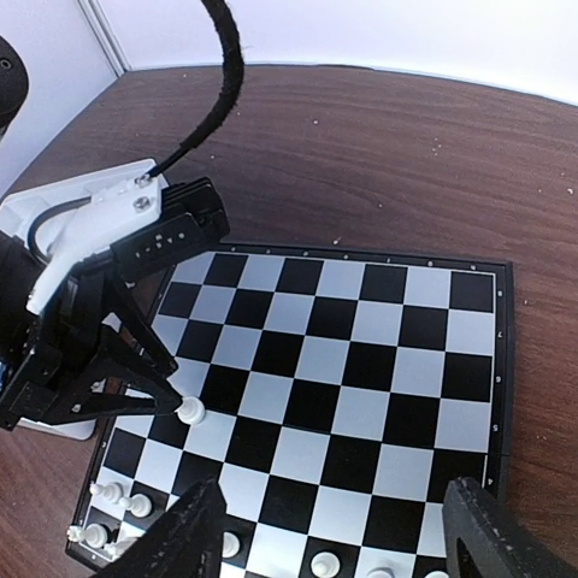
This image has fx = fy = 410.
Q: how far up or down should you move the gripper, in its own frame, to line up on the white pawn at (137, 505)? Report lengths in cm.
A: down by 13.5 centimeters
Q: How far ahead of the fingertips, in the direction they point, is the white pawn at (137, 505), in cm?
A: 8.4 centimeters
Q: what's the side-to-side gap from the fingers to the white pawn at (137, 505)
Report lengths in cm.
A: left by 12.7 centimeters
